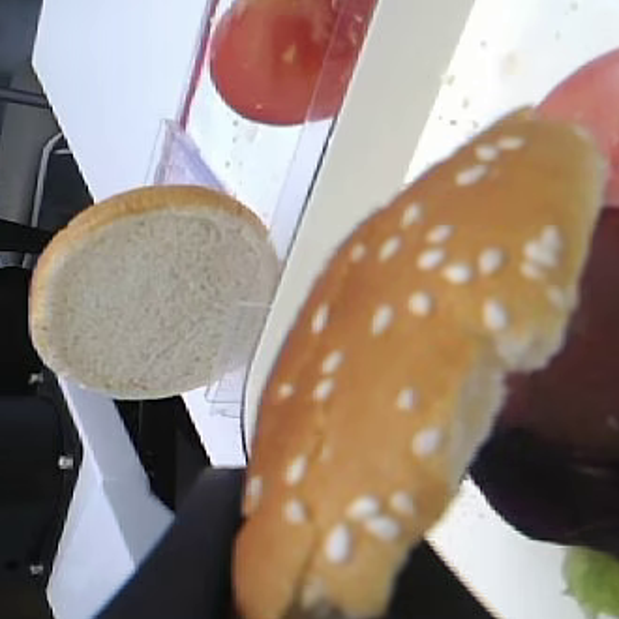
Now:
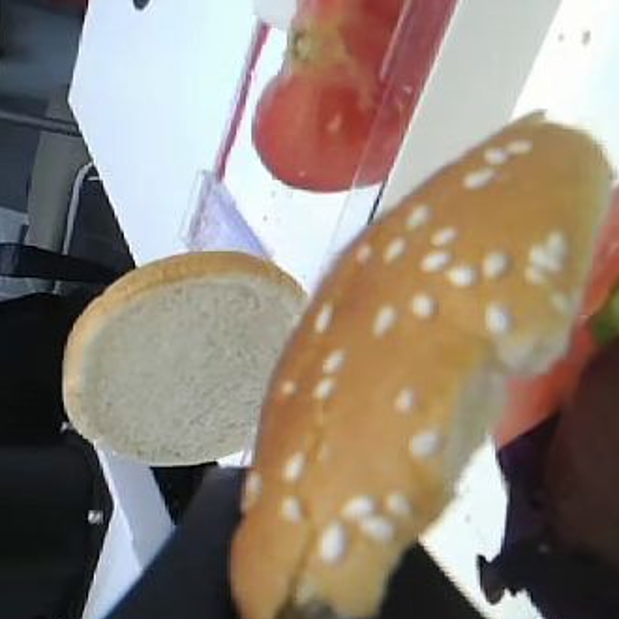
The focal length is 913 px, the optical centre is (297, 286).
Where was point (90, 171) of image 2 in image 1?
[58, 143]
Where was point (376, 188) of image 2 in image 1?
[329, 120]
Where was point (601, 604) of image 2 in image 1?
[534, 475]
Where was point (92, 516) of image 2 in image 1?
[63, 462]
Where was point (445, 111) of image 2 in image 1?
[395, 37]
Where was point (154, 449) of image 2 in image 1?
[121, 382]
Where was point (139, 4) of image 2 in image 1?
out of view
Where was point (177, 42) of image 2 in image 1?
out of view
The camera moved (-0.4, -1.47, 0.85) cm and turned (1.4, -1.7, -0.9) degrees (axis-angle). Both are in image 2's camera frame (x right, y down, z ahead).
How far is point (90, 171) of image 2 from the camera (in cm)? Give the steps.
Same point in image 1: (58, 143)
Lens distortion: small
With the camera's turn undone = (58, 143) rotated by (-1.4, 1.7, 0.9) degrees = (90, 163)
Disparity in y = 163 - 171 = -8 px, too small to triangulate
Depth ≈ 186.6 cm
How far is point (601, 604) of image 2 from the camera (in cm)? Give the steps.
Same point in image 1: (534, 475)
Lens distortion: small
With the camera's turn undone = (534, 475) rotated by (-1.4, 1.7, 0.9) degrees = (561, 504)
Disparity in y = 504 - 604 = -100 px
Pixels from centre = 504 - 286 = 218 px
Depth = (focal length × move down - pixels from centre × move ahead) / disparity = (913 × (-1.47) - 218 × 0.85) / (-100) = (-1342.11 - 185.3) / (-100) = -1527.41 / (-100) = 15.3 cm
